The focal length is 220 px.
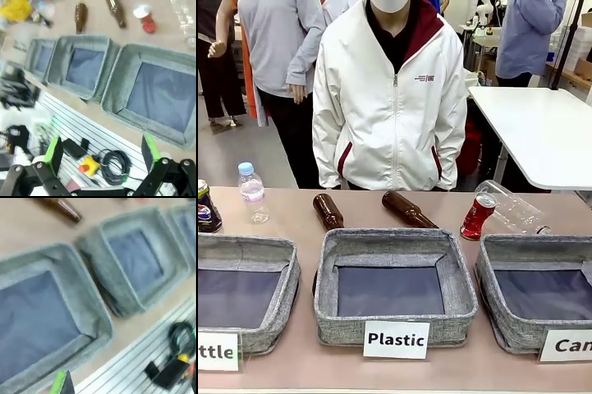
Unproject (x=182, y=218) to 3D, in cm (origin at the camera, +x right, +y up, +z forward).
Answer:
(34.7, 32.5, 83.1)

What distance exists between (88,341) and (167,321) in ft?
1.59

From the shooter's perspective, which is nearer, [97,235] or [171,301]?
[97,235]

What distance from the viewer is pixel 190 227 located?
84.5 centimetres

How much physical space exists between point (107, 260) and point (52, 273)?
121mm

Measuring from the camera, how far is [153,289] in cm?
60.7

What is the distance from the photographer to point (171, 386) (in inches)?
24.42

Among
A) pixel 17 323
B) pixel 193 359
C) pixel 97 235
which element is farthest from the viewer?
pixel 193 359

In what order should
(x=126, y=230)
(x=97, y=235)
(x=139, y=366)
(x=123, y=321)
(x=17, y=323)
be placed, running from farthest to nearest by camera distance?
(x=139, y=366) > (x=126, y=230) > (x=123, y=321) > (x=97, y=235) > (x=17, y=323)

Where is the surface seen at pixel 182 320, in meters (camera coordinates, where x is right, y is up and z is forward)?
(0.371, -0.100, 0.911)

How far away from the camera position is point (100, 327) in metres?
0.47

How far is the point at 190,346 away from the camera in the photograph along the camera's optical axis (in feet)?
2.83

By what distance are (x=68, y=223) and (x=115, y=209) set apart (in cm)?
18.5

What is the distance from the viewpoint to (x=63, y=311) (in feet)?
1.52

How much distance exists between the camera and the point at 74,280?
47.6 cm

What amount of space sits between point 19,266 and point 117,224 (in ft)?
0.94

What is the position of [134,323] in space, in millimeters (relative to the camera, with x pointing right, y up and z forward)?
(95, -70, 567)

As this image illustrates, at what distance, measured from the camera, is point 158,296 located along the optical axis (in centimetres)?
51.5

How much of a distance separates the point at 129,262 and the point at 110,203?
0.20m

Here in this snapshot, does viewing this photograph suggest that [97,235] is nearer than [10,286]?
No

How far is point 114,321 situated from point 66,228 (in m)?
0.26

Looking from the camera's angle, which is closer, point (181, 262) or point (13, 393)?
point (13, 393)

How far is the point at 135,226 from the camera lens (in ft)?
2.11
